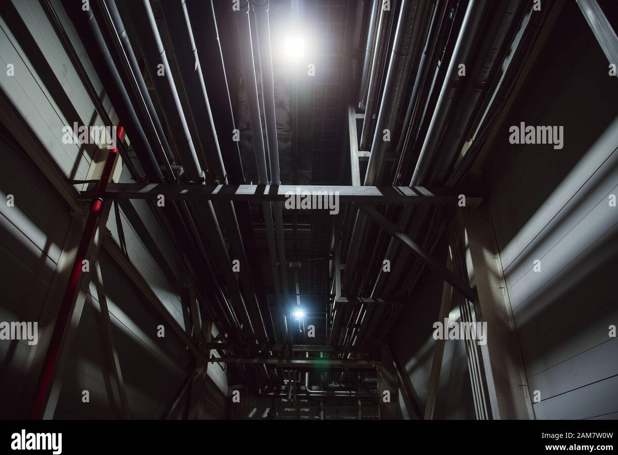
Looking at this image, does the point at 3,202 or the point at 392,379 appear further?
the point at 392,379

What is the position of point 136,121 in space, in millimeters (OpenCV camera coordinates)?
(-1929, -1183, 3990)

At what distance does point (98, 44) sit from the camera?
11.1 ft

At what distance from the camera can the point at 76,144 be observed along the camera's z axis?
163 inches

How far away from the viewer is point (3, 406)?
10.1 ft

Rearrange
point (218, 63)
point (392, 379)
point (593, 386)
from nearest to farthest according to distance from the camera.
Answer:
point (593, 386) < point (218, 63) < point (392, 379)

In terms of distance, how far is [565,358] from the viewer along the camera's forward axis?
2858 mm

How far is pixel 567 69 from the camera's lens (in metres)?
2.98

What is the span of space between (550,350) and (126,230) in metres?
5.34

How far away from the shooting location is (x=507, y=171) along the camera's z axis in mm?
3927

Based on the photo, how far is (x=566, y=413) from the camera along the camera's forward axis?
2823 millimetres

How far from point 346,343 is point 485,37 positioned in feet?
27.3

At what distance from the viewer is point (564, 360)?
2870mm

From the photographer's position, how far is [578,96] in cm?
284

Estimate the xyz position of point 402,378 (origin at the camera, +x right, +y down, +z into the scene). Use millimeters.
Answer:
(2023, 3255, 7686)

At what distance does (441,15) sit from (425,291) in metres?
4.37

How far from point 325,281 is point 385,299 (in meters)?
2.53

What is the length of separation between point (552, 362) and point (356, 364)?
6.87m

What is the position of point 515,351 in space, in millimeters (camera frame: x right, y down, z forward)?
(2085, 1245, 3573)

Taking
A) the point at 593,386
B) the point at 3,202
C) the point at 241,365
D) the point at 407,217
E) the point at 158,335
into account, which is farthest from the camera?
the point at 241,365

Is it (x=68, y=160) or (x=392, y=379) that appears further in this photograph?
(x=392, y=379)

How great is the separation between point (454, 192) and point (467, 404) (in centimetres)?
281
